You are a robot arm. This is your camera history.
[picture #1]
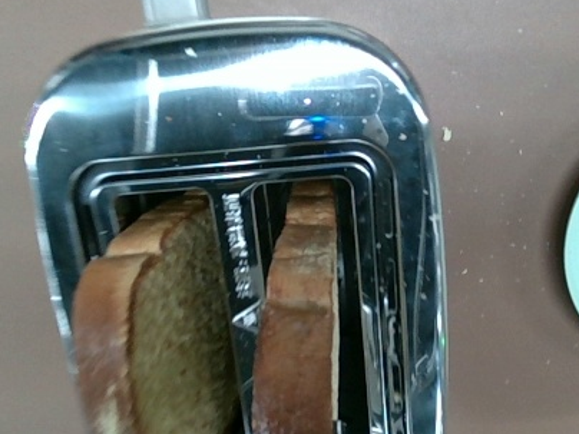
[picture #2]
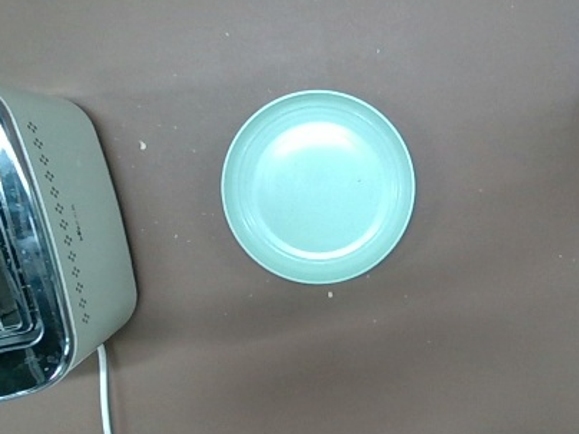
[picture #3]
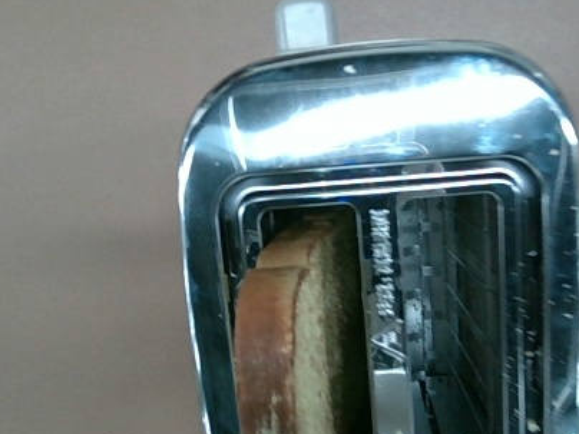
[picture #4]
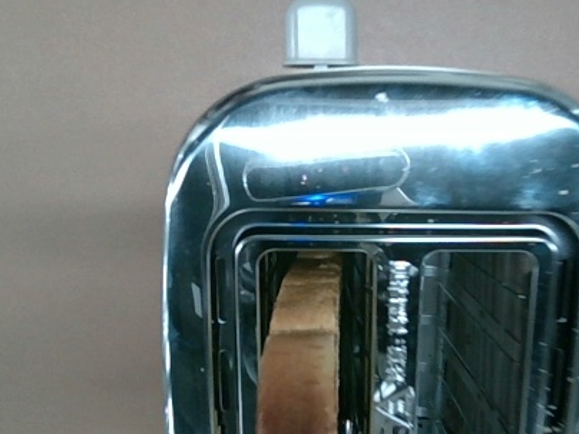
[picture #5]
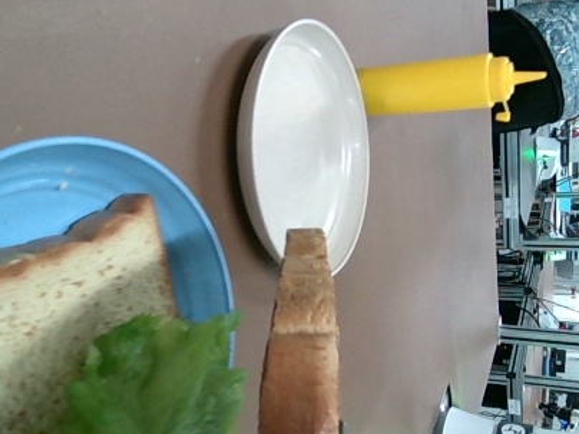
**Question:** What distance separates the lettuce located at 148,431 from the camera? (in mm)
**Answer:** About 254 millimetres.

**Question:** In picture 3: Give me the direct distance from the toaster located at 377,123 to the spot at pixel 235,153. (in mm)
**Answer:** About 51 millimetres.

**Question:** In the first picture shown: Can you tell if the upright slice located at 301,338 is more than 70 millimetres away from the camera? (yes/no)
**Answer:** Yes.

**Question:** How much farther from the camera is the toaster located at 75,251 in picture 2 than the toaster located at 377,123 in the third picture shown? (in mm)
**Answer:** 279 millimetres.

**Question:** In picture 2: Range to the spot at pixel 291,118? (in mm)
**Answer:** About 577 millimetres.

